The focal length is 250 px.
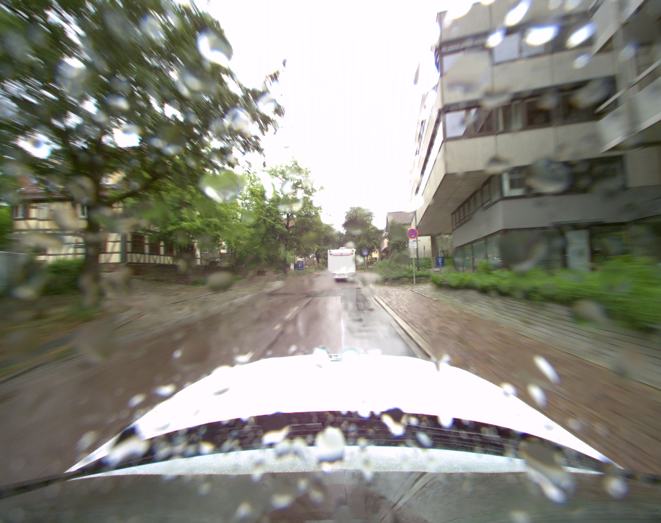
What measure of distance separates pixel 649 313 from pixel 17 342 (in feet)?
32.1

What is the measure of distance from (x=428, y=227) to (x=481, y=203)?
45.8ft

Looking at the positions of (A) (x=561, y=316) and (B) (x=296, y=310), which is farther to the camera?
(B) (x=296, y=310)

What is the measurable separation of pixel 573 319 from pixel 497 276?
3596mm

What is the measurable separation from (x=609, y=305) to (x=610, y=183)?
50.5 ft

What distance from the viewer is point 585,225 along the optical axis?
11387mm

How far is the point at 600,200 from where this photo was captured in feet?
36.9

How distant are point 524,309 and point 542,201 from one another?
930 cm

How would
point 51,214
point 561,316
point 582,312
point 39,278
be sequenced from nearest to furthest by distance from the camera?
point 582,312, point 561,316, point 39,278, point 51,214

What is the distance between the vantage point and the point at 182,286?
54.5ft

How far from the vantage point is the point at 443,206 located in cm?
1971

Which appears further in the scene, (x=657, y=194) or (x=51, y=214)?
(x=51, y=214)

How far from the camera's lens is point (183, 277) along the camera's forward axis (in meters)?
17.3

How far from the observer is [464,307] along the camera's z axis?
7188 millimetres

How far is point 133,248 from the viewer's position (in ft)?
59.2

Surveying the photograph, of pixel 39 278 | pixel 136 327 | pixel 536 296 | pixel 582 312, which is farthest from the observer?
pixel 39 278

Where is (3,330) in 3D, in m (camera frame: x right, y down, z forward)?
(-6.07, 1.28, 4.52)

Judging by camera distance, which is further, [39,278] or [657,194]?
[657,194]

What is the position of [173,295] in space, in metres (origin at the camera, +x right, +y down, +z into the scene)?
(-8.18, 1.77, 12.48)

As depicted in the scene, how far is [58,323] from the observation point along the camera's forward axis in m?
5.50

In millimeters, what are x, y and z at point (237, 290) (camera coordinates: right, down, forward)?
(-6094, 1847, 15371)

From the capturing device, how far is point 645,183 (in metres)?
10.9

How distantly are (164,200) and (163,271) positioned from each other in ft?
30.6
